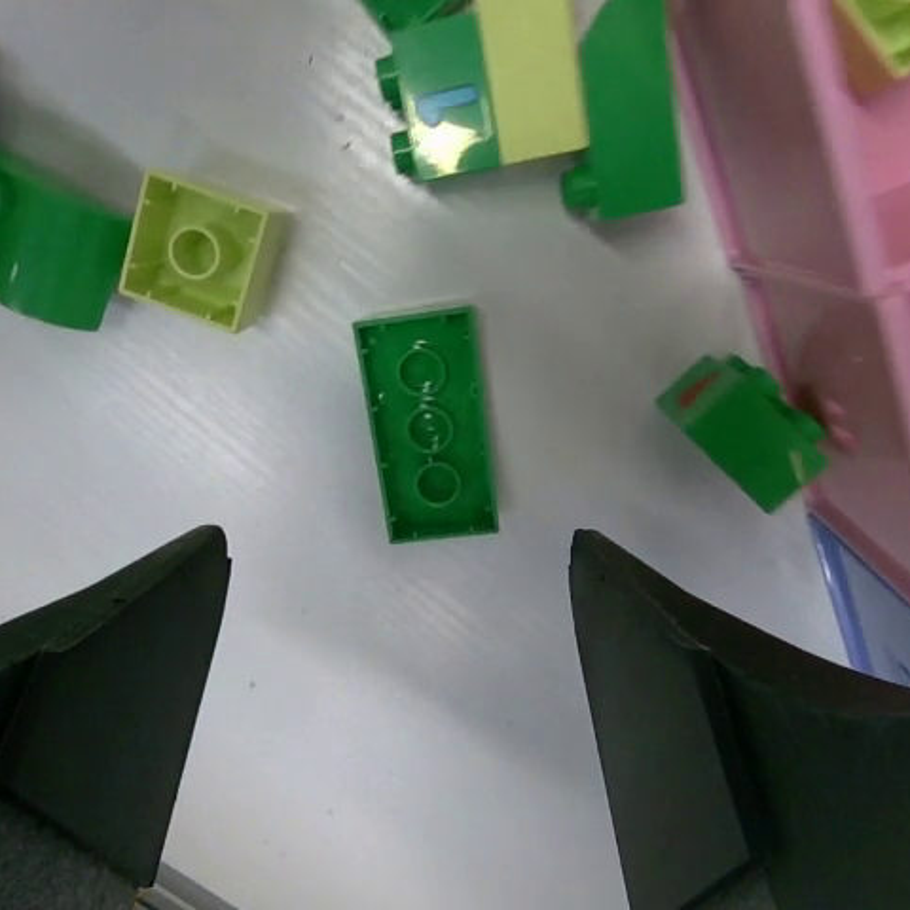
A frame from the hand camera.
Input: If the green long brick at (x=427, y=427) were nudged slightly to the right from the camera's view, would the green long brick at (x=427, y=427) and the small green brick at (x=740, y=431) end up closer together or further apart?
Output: closer together
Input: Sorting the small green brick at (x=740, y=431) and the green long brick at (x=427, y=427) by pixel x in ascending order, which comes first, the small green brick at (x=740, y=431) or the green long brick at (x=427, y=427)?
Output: the green long brick
